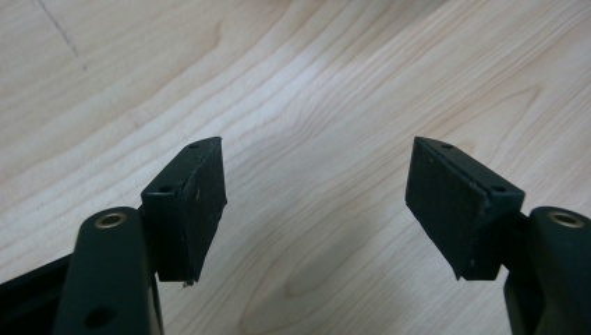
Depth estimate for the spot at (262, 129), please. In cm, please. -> Estimated at 13.8 cm.
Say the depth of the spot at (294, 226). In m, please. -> The camera is 0.124 m from the spot at (294, 226).
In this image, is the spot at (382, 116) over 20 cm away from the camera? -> No
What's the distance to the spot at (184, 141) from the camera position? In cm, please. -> Its depth is about 13.5 cm.
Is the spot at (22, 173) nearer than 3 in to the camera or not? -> No
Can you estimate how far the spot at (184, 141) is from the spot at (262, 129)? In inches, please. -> Roughly 1.4 in in a straight line.
